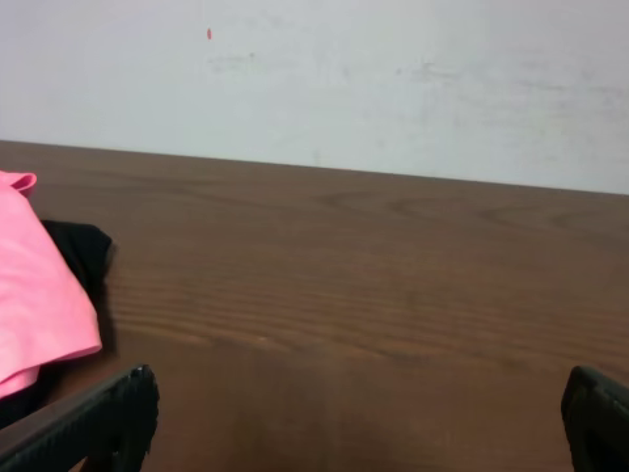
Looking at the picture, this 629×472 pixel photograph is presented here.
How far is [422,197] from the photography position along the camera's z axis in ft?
1.797

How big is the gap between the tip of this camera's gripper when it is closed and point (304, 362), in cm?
22.7

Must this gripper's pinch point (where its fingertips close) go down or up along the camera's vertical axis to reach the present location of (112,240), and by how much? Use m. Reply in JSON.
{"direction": "up", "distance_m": 0.030}

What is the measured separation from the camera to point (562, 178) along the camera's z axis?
0.578 m

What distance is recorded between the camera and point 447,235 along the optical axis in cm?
46.9

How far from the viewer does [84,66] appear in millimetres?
593

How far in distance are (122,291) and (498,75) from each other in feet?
1.616

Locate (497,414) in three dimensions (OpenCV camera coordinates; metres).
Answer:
(0.123, 0.120, 0.274)

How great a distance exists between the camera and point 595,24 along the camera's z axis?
47.7 cm

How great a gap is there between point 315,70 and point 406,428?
1.463ft

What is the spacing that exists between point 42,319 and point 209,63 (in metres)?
0.402

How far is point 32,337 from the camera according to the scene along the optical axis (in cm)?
26.7

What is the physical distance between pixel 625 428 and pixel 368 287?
1.051 ft

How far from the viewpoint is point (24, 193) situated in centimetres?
36.5

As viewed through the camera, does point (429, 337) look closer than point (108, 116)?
Yes

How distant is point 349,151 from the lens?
0.601 meters

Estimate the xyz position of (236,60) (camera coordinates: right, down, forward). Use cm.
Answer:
(-9.9, -22.7, 56.2)

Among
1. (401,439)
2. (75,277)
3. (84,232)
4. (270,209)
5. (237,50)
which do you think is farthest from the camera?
(237,50)

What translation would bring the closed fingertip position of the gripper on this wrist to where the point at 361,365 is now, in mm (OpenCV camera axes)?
(27, 61, 216)

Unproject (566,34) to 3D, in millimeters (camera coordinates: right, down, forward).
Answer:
(308, -246, 488)

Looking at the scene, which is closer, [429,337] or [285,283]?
[429,337]

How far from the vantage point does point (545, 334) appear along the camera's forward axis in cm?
33.8

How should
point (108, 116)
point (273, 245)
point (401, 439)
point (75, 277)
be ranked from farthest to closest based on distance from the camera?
point (108, 116), point (273, 245), point (75, 277), point (401, 439)

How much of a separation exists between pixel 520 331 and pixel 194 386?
0.259m

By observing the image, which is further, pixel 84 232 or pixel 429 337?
pixel 84 232

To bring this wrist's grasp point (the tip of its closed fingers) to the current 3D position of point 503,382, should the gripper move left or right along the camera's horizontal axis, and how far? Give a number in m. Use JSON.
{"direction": "right", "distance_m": 0.130}

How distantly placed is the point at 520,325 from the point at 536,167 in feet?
1.042
